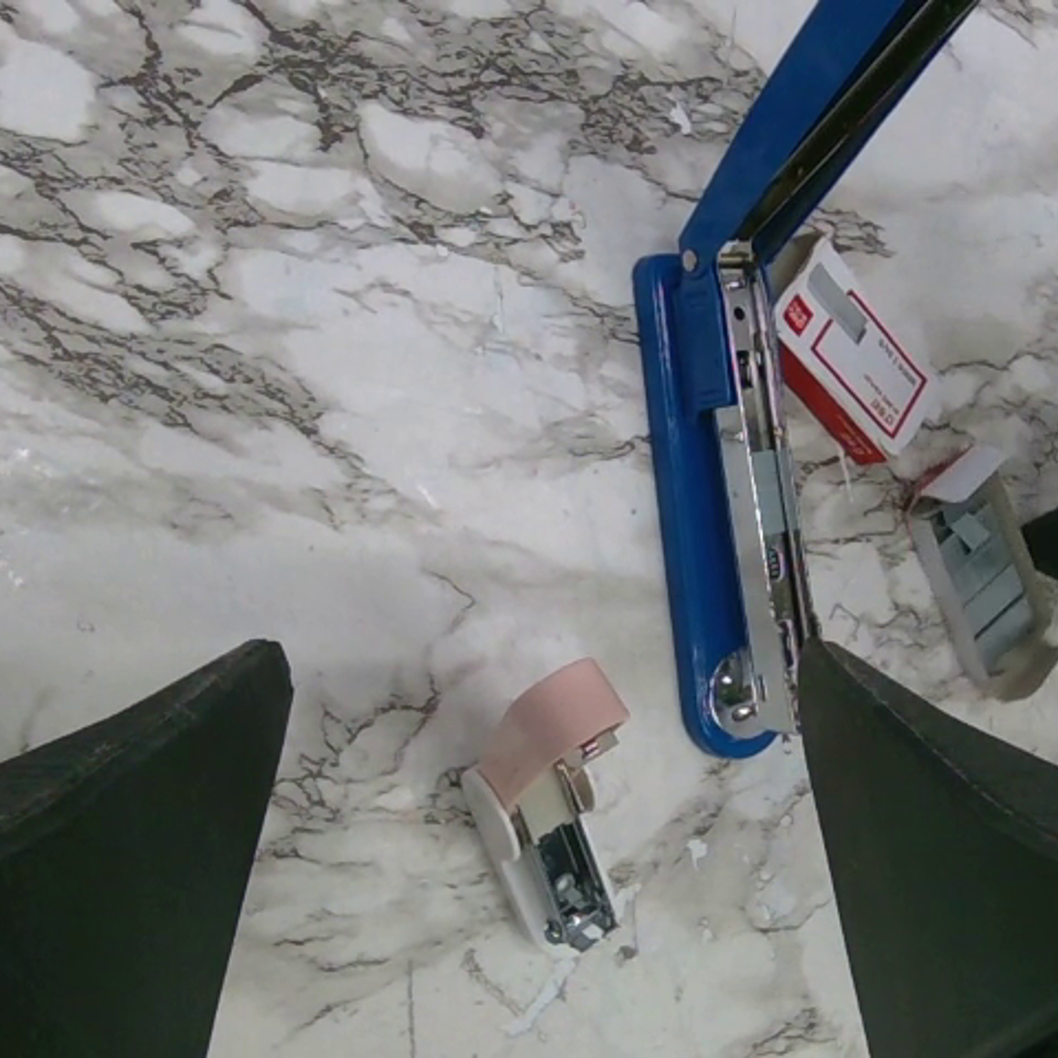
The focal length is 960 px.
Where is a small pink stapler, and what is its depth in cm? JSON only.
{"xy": [527, 781], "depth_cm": 21.8}
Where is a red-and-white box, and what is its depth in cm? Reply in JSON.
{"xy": [860, 380], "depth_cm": 30.2}
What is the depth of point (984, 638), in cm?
34.7
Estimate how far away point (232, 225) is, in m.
0.227
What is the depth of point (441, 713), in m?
0.254
